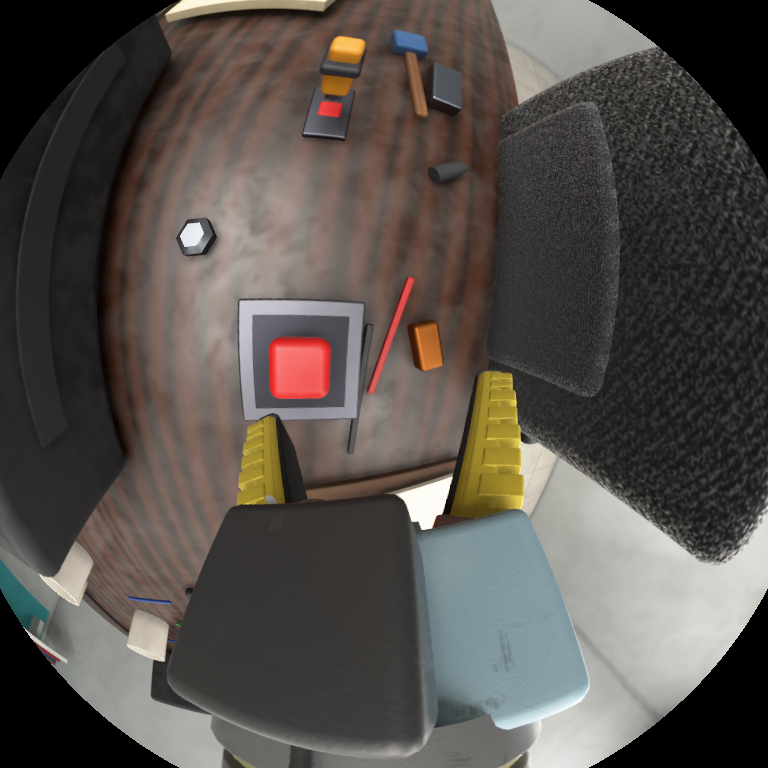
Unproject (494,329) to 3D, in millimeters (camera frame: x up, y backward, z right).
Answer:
(72, -320, 146)

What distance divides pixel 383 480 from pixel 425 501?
2.93 inches

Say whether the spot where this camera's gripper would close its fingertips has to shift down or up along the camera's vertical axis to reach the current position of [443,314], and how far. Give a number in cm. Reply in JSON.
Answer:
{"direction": "up", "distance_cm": 10.1}

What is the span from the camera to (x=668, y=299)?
0.11 meters

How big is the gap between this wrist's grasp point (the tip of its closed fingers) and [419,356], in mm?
160

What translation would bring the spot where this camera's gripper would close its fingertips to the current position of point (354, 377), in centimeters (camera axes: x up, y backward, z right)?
(2.3, -12.6, -2.7)

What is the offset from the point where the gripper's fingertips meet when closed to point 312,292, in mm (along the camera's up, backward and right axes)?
(111, -112, -71)

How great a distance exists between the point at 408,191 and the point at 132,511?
60.8 centimetres

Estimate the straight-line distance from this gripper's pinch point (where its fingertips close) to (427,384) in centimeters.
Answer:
19.6

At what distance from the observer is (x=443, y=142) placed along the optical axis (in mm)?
230

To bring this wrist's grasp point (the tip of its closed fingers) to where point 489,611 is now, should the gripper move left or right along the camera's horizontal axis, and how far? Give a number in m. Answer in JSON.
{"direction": "right", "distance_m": 0.021}

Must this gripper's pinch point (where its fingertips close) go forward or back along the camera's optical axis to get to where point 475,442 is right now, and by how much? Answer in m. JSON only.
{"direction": "back", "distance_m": 0.058}

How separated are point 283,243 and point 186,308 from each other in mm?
124

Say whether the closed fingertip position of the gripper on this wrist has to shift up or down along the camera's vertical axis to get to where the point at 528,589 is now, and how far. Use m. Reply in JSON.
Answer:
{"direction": "down", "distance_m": 0.018}

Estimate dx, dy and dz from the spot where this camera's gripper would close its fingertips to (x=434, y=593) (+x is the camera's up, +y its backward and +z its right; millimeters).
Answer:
(-20, 107, 12)

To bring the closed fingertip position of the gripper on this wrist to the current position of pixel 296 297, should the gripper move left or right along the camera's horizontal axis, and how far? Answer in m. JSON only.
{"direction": "left", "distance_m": 0.087}

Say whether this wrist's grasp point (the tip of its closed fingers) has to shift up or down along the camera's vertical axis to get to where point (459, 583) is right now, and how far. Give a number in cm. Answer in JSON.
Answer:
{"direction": "down", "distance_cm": 1.8}

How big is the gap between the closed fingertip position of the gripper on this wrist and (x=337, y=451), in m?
0.20

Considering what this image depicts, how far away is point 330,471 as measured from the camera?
12.82 inches

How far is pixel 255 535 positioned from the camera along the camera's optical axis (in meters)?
0.03
